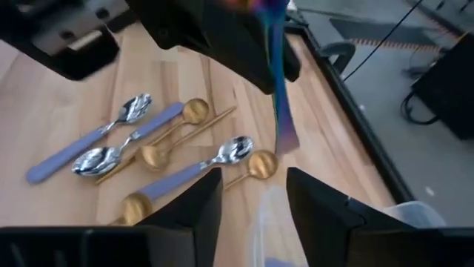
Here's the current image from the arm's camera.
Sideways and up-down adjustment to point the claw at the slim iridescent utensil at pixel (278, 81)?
Right 0.3 inches, then up 1.7 inches.
